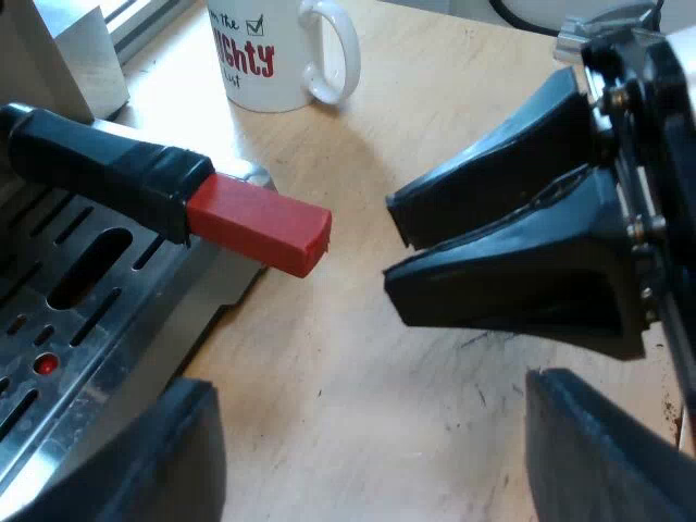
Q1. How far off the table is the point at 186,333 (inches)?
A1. ~1.4 inches.

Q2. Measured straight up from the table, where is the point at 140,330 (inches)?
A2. ~2.1 inches.

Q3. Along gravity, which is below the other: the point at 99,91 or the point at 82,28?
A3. The point at 99,91.

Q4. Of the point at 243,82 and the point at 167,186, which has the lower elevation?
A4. The point at 243,82.

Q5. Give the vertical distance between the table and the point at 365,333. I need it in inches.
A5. ~0.0 inches.

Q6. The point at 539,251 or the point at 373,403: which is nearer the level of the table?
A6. The point at 373,403.

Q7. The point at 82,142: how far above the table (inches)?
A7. ~6.3 inches.

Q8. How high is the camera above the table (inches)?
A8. ~12.1 inches.

